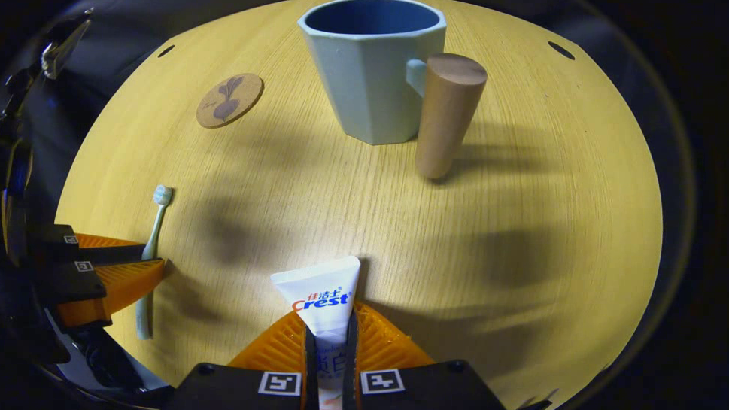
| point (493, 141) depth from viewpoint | 6 in. |
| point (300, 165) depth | 6 in. |
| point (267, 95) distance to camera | 7 in. |
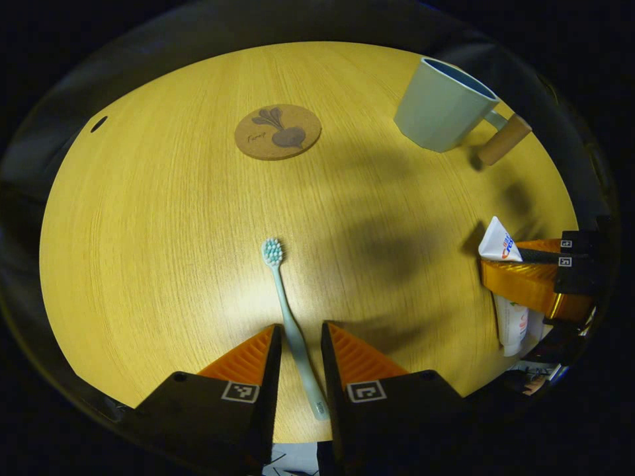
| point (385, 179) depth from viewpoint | 6 in. |
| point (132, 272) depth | 5 in. |
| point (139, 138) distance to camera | 7 in. |
